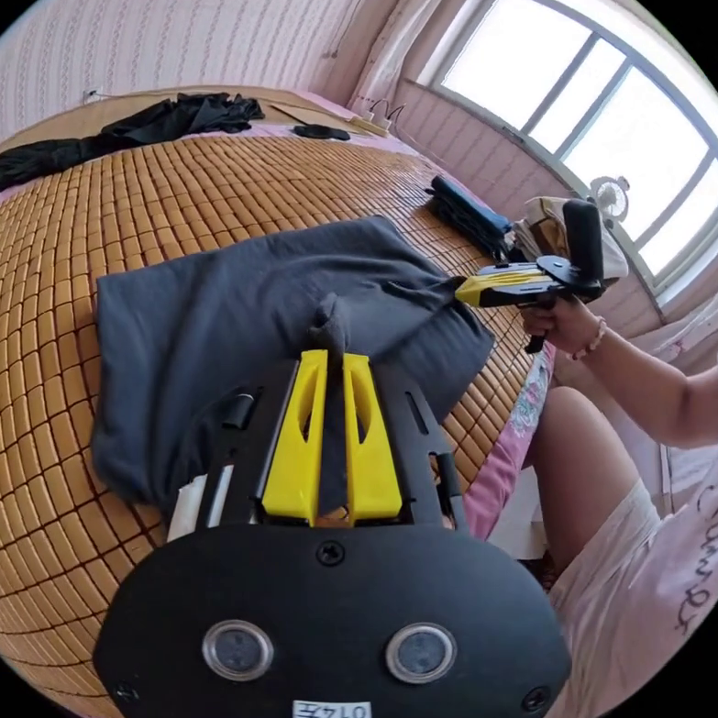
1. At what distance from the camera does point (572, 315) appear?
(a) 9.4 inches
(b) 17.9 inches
(a)
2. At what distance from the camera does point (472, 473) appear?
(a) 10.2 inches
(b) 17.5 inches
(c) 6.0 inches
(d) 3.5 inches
(a)
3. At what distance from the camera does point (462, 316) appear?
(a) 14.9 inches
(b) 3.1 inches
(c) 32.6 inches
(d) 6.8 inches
(a)
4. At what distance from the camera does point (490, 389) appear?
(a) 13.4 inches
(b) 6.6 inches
(a)
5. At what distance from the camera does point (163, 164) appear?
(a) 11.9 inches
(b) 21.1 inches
(a)
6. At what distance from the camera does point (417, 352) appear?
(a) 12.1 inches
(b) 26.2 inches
(a)
